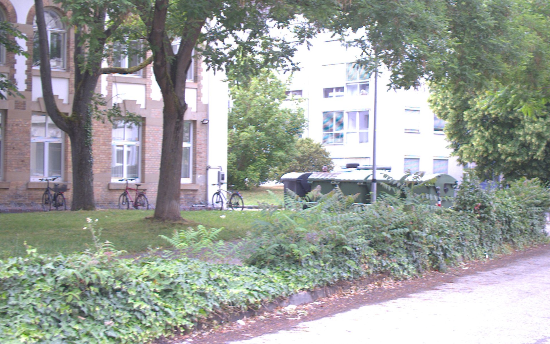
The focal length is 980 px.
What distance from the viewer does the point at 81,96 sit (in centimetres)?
3266

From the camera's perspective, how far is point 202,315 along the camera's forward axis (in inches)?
319

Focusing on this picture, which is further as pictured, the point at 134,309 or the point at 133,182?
the point at 133,182

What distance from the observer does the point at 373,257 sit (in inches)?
471

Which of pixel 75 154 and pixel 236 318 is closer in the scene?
pixel 236 318

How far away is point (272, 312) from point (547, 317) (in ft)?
10.0

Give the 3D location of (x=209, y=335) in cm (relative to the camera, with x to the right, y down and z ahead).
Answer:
(-53, 138, 816)

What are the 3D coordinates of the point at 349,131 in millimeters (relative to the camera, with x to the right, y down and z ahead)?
(4999, -2436, 64376)

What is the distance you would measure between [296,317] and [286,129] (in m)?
42.1

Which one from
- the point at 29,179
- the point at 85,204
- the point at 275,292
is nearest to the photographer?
the point at 275,292

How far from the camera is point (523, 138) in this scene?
148 feet

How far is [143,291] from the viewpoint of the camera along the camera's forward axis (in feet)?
25.2

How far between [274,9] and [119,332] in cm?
633

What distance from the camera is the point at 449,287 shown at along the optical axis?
1263 cm

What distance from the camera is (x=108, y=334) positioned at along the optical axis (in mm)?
7064

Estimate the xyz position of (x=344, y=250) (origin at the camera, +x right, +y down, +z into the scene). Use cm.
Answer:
(86, 97, 1171)

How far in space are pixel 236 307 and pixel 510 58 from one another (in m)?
9.56

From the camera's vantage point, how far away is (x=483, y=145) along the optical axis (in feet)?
147

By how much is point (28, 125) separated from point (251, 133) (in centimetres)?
1993

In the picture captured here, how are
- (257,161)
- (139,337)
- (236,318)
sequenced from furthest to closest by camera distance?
(257,161), (236,318), (139,337)

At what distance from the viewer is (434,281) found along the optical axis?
13.3 metres

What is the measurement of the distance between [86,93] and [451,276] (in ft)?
50.1

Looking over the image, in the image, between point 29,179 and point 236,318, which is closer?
point 236,318
